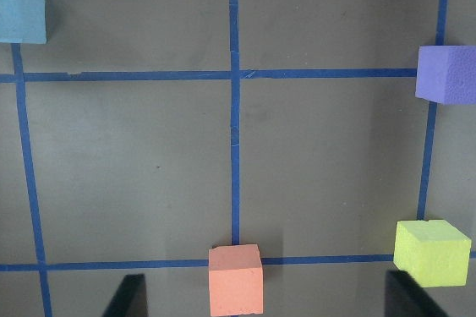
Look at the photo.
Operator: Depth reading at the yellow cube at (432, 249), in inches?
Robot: 17.5 in
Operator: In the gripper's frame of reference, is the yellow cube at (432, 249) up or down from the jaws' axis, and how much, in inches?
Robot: down: 3.7 in
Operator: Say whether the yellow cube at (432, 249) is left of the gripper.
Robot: no
